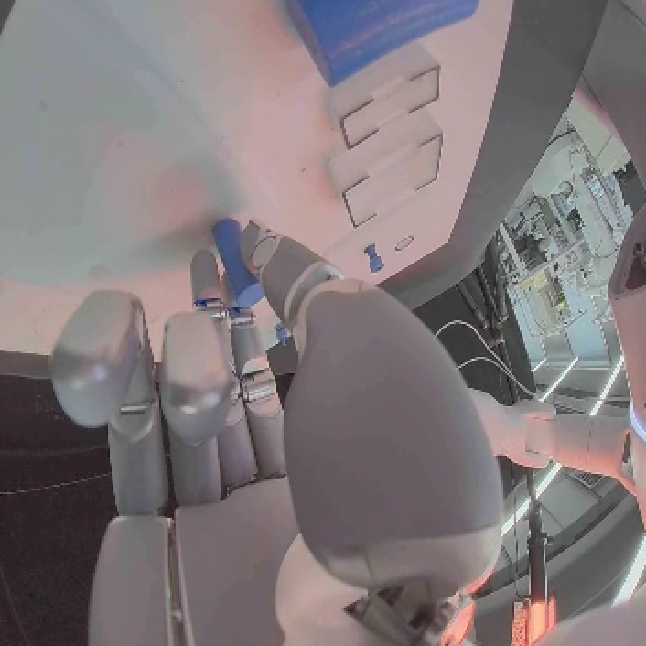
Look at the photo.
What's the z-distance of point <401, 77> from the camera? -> It's 3.7in away.
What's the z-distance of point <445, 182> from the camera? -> It's 7.8in away.
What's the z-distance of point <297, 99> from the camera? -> It's 3.7in away.
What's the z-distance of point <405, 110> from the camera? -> It's 4.2in away.
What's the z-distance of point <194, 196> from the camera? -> It's 4.4in away.
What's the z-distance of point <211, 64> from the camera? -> It's 2.6in away.
